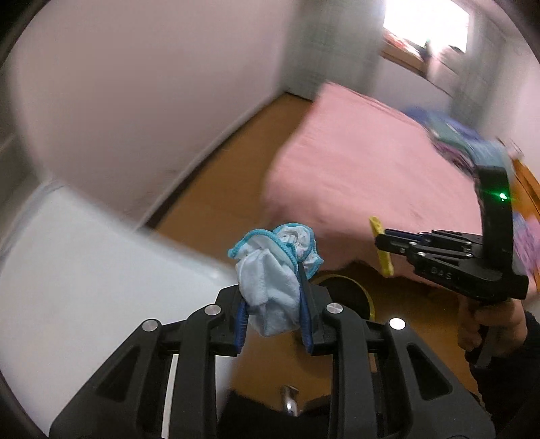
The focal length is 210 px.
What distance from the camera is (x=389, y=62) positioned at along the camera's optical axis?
164.6cm

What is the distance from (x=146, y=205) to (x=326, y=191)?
0.767 m

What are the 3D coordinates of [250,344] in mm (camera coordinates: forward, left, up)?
(680, 78, -472)

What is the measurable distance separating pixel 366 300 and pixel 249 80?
5.215 feet

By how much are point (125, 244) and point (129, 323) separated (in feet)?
0.282

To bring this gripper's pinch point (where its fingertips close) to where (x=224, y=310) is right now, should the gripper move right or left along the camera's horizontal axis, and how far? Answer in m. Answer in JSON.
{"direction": "left", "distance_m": 0.020}

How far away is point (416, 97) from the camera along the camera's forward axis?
181.2cm

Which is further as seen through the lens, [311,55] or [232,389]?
[311,55]

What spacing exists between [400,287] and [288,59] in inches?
96.35

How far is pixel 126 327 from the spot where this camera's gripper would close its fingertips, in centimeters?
14.3

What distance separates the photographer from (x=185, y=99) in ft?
2.570

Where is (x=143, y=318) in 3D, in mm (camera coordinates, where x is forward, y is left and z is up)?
(144, 113, -88)

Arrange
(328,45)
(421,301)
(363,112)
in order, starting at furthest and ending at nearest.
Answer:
(328,45), (363,112), (421,301)

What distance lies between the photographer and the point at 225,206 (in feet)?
3.594

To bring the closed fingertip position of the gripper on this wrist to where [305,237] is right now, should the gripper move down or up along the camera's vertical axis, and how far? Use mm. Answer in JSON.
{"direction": "up", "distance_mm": 23}

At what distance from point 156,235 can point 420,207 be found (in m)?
1.217

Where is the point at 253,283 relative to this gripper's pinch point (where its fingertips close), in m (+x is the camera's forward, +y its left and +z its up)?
(-0.029, 0.009, 0.002)

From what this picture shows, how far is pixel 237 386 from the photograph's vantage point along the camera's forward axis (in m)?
0.565

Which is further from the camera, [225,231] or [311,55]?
[311,55]

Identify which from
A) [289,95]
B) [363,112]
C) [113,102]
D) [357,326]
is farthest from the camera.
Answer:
[289,95]

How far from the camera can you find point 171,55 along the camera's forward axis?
1.785ft

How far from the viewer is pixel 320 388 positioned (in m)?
0.586

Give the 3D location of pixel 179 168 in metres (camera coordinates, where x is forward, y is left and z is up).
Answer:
(0.994, 0.482, 0.271)

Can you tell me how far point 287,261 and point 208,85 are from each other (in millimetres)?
1119

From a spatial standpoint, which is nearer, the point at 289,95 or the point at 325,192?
the point at 325,192

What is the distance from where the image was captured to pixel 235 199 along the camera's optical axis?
1132mm

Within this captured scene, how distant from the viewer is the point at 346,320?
0.235 ft
